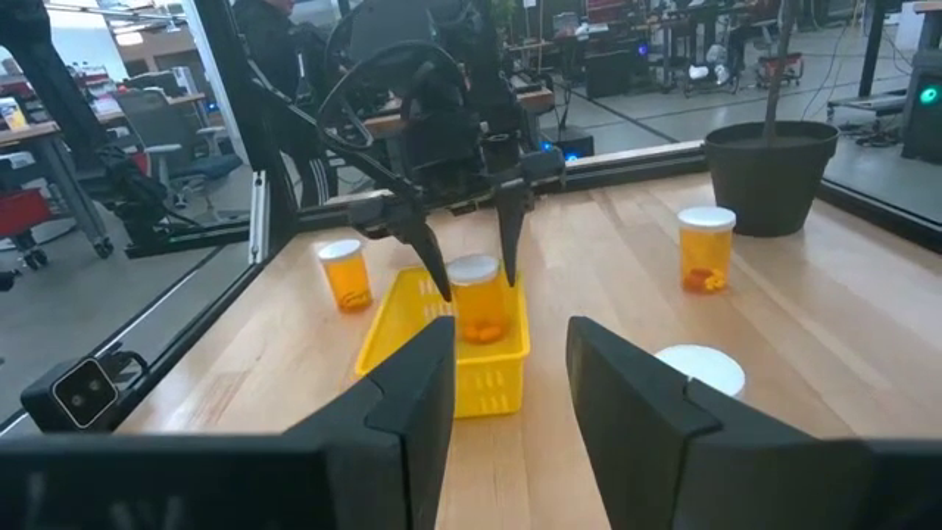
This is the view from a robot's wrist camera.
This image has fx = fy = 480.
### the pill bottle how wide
4.5 cm.

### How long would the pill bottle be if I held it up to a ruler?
7.5 cm.

